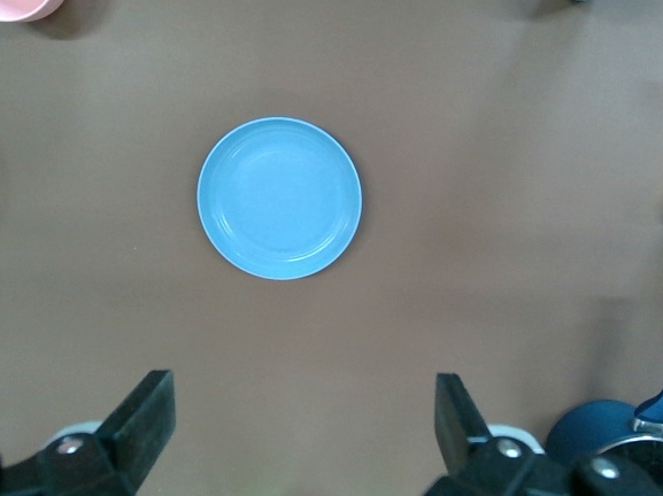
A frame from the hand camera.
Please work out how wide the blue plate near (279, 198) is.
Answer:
about 20.5 centimetres
